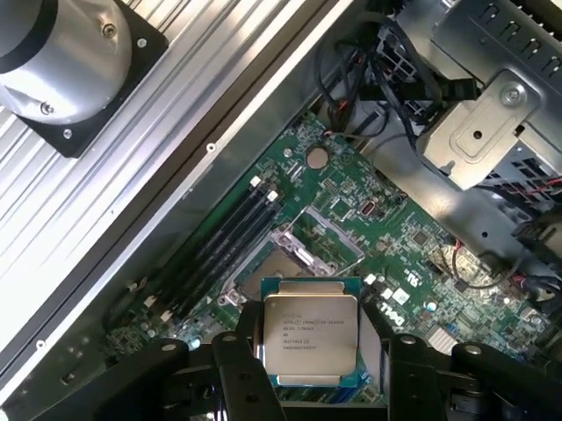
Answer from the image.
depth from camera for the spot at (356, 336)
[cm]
Approximately 13.9 centimeters.

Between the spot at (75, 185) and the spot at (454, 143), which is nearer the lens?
The spot at (454, 143), it seems.

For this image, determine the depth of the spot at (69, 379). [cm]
24.4 centimeters, roughly.

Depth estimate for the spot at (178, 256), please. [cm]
32.9 centimeters from the camera.

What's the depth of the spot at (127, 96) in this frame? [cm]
35.1 centimeters or so.

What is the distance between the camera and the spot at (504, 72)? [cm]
Roughly 23.6 centimeters.

